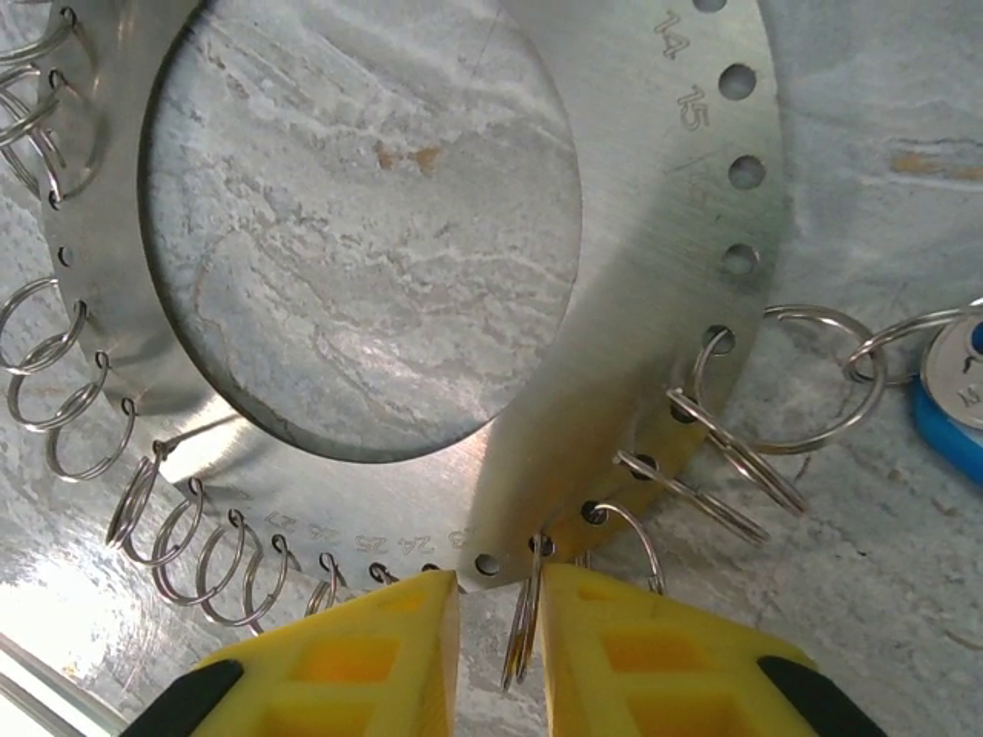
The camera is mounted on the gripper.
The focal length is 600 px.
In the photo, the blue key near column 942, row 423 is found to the right of the gripper.
